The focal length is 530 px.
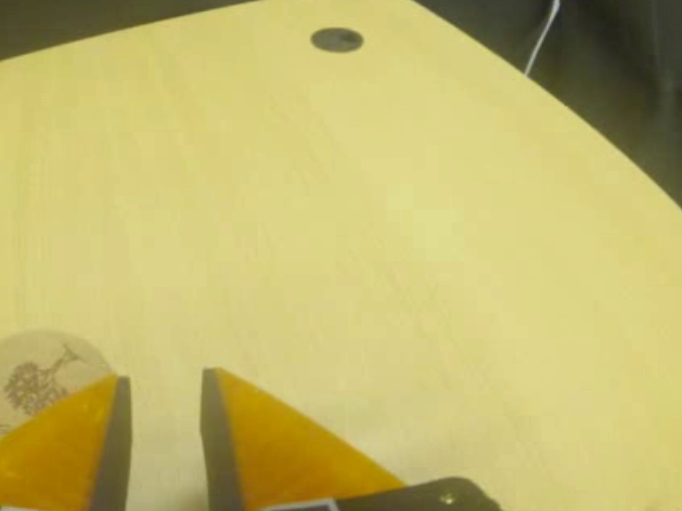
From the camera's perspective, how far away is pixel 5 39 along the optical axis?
0.477 metres

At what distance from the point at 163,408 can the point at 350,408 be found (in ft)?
0.311

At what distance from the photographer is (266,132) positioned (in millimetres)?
404

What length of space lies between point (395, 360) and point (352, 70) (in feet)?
1.028

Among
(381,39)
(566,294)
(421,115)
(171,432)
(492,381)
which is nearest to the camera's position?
(171,432)

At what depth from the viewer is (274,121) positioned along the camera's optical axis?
0.414 metres

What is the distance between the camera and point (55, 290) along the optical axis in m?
0.286

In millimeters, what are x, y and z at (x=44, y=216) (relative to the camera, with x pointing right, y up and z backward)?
(-205, 29, -328)

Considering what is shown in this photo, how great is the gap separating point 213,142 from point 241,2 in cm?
30.1

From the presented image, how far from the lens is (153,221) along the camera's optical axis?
0.335 metres

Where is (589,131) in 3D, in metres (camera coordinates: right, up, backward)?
(0.228, 0.108, -0.421)

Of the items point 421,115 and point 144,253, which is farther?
point 421,115

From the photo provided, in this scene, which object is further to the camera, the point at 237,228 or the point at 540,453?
the point at 237,228

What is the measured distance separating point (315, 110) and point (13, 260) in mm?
271

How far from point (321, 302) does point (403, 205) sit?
100 mm

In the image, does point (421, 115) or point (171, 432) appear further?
point (421, 115)

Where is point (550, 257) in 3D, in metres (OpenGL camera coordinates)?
(0.141, -0.005, -0.333)

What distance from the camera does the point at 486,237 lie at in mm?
341

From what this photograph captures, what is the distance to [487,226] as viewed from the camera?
13.71 inches

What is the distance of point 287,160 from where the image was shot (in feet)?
1.257

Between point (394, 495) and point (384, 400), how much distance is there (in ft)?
0.591

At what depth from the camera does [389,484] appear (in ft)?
0.345

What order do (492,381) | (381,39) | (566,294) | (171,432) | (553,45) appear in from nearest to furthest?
1. (171,432)
2. (492,381)
3. (566,294)
4. (381,39)
5. (553,45)
